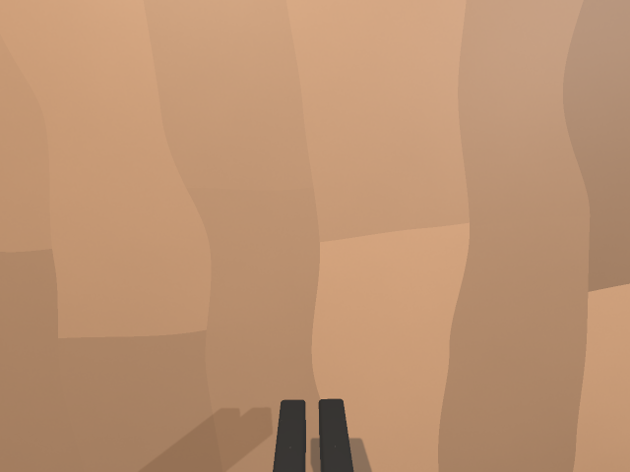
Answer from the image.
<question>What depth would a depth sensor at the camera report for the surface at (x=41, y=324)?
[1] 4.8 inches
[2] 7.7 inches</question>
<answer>1</answer>
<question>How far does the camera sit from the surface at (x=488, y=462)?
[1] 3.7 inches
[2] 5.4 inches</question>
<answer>2</answer>
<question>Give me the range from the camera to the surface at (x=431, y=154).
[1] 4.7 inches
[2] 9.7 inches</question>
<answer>1</answer>
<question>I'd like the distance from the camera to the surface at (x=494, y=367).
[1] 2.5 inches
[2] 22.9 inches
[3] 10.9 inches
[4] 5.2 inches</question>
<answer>4</answer>
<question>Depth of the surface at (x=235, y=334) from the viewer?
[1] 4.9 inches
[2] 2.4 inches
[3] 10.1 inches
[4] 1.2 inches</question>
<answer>1</answer>
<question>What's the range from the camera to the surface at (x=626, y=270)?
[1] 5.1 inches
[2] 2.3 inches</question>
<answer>1</answer>
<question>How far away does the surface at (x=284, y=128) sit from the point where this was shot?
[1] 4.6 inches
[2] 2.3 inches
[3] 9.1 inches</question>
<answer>1</answer>
